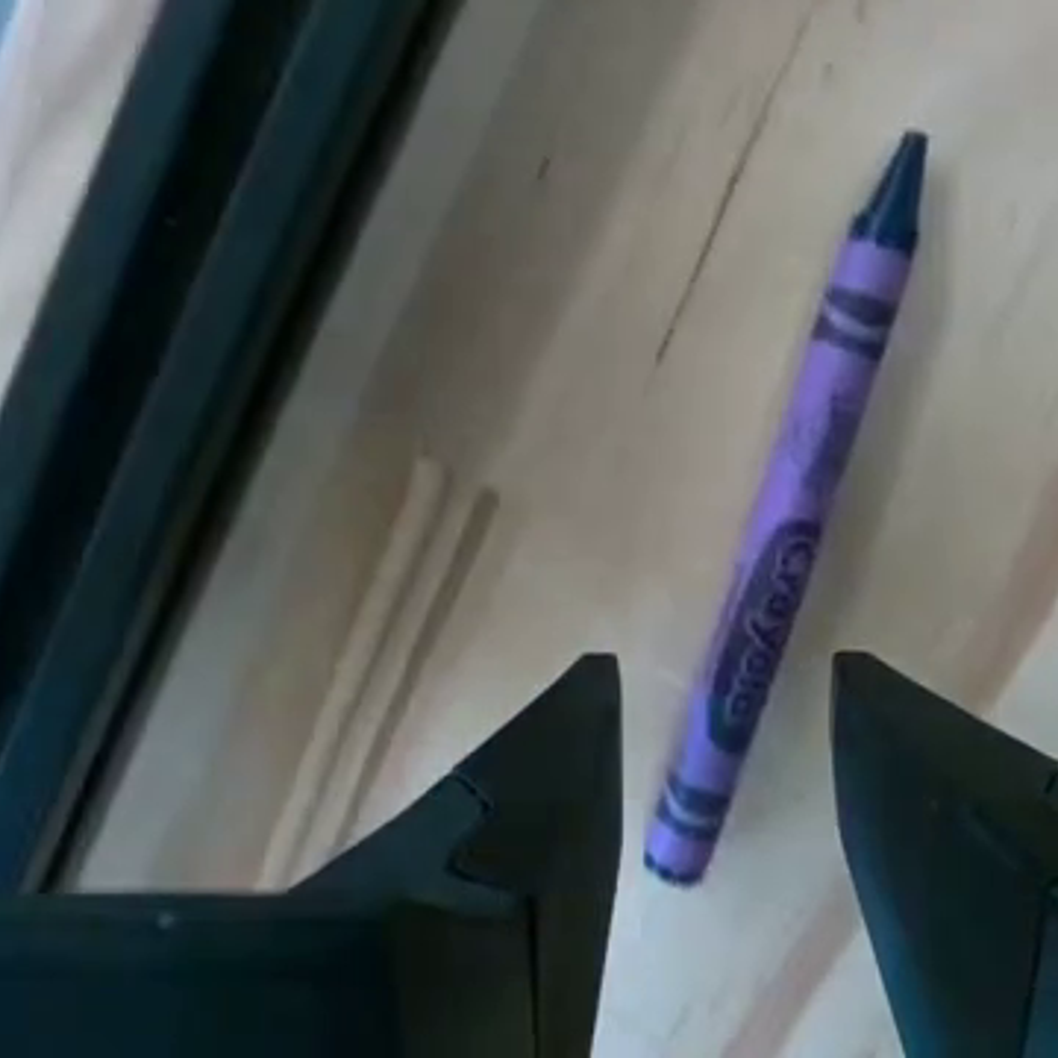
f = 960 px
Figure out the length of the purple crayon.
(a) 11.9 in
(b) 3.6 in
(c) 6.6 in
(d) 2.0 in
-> (b) 3.6 in
